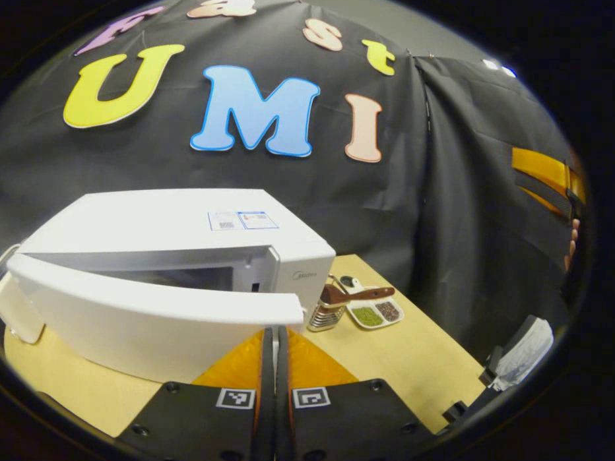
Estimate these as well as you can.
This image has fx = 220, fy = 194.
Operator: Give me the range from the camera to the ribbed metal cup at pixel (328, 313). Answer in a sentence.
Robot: The camera depth at the ribbed metal cup at pixel (328, 313) is 39.6 cm.
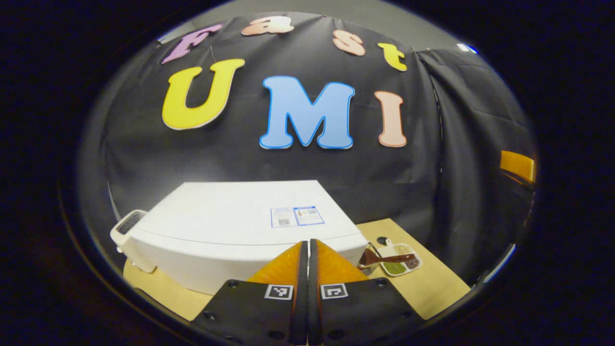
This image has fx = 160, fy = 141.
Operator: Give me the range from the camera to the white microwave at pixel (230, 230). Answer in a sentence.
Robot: The camera depth at the white microwave at pixel (230, 230) is 20.4 cm.
